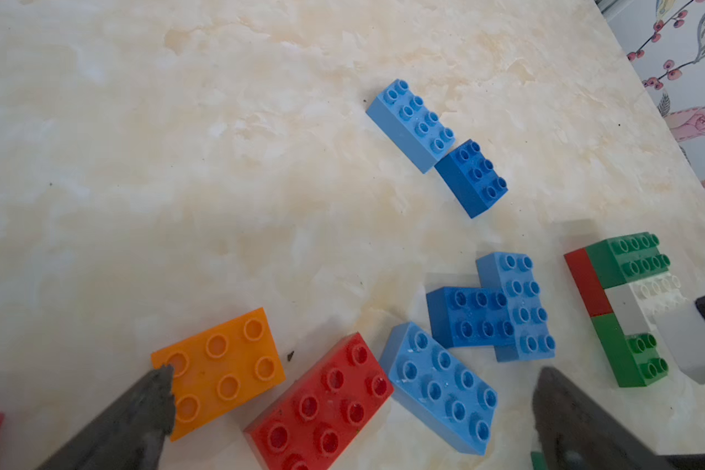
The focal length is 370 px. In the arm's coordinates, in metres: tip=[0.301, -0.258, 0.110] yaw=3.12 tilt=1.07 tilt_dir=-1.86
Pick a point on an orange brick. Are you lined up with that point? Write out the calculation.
Orange brick: pixel (225, 362)
Spot straight below the gripper: (273, 402)
Offset right in the picture: about -0.022 m
Offset up in the picture: about 0.014 m
Picture right, in the arm's axes = (cos(yaw), sin(yaw)) = (cos(3.12), sin(3.12)) = (-1.000, 0.022)
Picture up, in the arm's axes = (-sin(yaw), cos(yaw)) = (-0.022, -1.000)
Move = offset right * picture right + offset up * picture up = -0.022 * (-1.000, 0.022) + 0.014 * (-0.022, -1.000) = (0.022, -0.014) m
New position = tip + move = (0.301, -0.258) + (0.022, -0.014) = (0.323, -0.272) m
Distance to move = sqrt(0.022^2 + (-0.014)^2) = 0.026 m
Lined up (within 0.02 m)? 0.026 >= 0.02, so no
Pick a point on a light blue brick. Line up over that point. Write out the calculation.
Light blue brick: pixel (439, 387)
Spot straight below the gripper: (273, 402)
Offset right in the picture: about 0.082 m
Offset up in the picture: about 0.007 m
Picture right, in the arm's axes = (cos(yaw), sin(yaw)) = (cos(3.12), sin(3.12)) = (-1.000, 0.022)
Picture up, in the arm's axes = (-sin(yaw), cos(yaw)) = (-0.022, -1.000)
Move = offset right * picture right + offset up * picture up = 0.082 * (-1.000, 0.022) + 0.007 * (-0.022, -1.000) = (-0.082, -0.005) m
New position = tip + move = (0.301, -0.258) + (-0.082, -0.005) = (0.219, -0.263) m
Distance to move = sqrt((-0.082)^2 + (-0.005)^2) = 0.082 m
Lined up before the move (within 0.02 m)? 0.082 >= 0.02, so no
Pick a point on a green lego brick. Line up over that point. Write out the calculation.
Green lego brick: pixel (626, 259)
Spot straight below the gripper: (273, 402)
Offset right in the picture: about 0.250 m
Offset up in the picture: about 0.088 m
Picture right, in the arm's axes = (cos(yaw), sin(yaw)) = (cos(3.12), sin(3.12)) = (-1.000, 0.022)
Picture up, in the arm's axes = (-sin(yaw), cos(yaw)) = (-0.022, -1.000)
Move = offset right * picture right + offset up * picture up = 0.250 * (-1.000, 0.022) + 0.088 * (-0.022, -1.000) = (-0.252, -0.082) m
New position = tip + move = (0.301, -0.258) + (-0.252, -0.082) = (0.049, -0.340) m
Distance to move = sqrt((-0.252)^2 + (-0.082)^2) = 0.265 m
Lined up before the move (within 0.02 m)? 0.265 >= 0.02, so no
